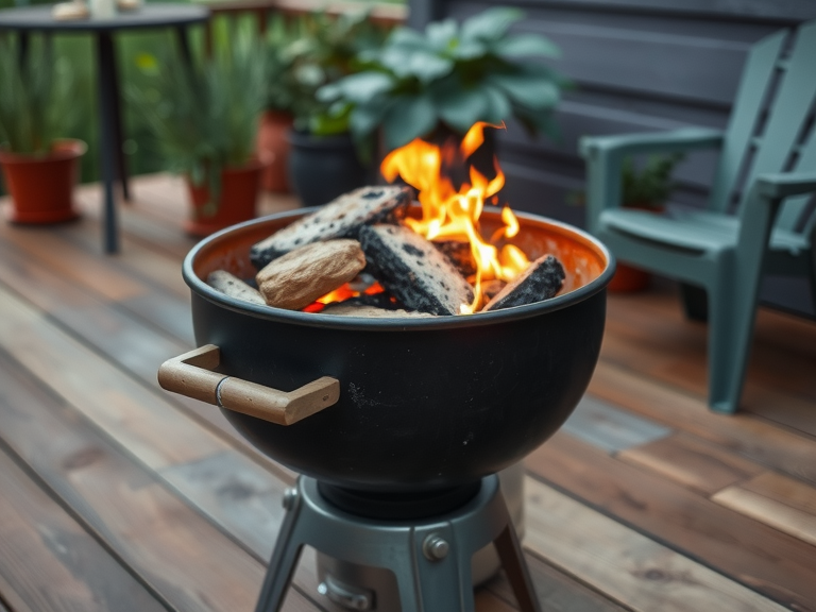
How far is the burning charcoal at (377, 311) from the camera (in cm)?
125.6
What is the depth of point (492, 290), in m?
1.426
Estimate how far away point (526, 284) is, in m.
1.252
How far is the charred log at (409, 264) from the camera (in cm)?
129.5
